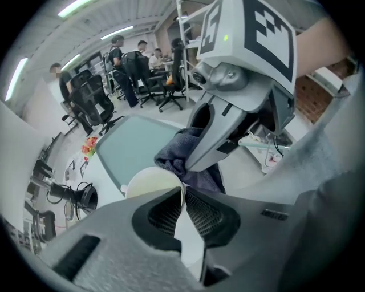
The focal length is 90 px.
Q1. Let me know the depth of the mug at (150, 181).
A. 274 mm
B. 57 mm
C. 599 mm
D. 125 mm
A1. D

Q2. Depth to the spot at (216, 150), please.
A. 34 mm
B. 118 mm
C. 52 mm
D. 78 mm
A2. D

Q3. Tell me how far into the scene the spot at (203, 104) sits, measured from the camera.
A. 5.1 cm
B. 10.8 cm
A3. B

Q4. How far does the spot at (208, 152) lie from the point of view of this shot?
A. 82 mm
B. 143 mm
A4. A

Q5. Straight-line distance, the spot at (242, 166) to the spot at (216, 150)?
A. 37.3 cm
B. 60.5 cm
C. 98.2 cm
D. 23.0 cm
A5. C

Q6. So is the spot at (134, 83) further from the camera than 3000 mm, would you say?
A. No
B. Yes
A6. A

